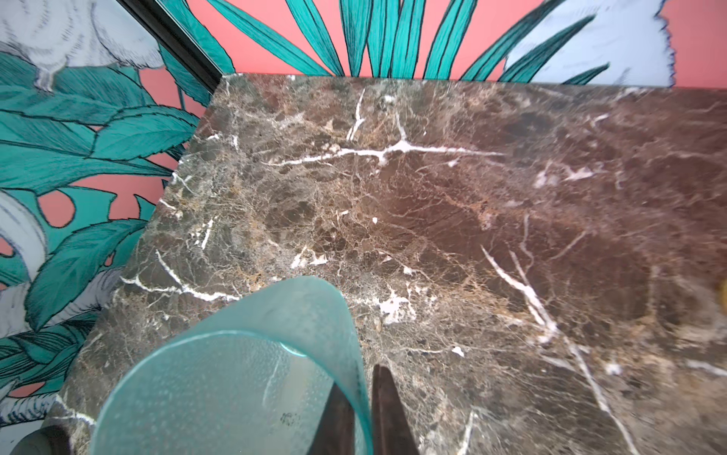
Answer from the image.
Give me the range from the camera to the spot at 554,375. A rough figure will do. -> The spot at 554,375 has a depth from the camera of 19 cm.
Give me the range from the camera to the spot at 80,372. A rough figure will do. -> The spot at 80,372 has a depth from the camera of 35 cm.
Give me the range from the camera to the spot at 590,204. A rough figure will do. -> The spot at 590,204 has a depth from the camera of 21 cm.
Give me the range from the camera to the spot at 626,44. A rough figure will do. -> The spot at 626,44 has a depth from the camera of 21 cm.
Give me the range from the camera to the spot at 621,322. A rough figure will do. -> The spot at 621,322 has a depth from the camera of 18 cm.
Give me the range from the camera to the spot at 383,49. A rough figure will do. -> The spot at 383,49 has a depth from the camera of 30 cm.
